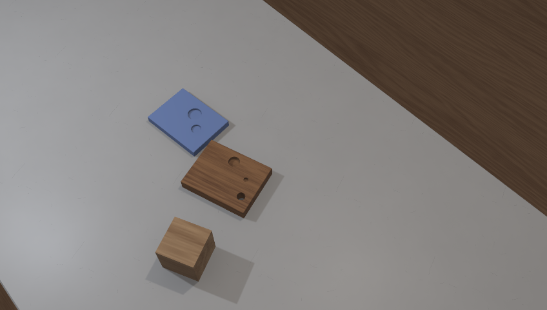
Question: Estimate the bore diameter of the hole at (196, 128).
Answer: 0.6 inches

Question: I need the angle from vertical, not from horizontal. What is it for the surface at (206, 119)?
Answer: 90°

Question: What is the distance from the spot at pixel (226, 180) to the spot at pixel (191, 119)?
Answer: 5.0 inches

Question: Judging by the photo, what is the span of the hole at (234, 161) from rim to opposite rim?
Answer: 0.7 inches

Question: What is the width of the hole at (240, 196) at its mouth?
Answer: 0.5 inches

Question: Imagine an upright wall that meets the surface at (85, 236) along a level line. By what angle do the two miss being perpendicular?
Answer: 0°

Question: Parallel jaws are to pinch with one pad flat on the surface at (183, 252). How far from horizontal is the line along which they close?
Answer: 90°

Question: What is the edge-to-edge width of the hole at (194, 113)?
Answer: 0.9 inches

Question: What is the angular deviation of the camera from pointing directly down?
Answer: 32°

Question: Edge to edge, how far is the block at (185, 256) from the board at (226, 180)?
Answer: 2.1 inches

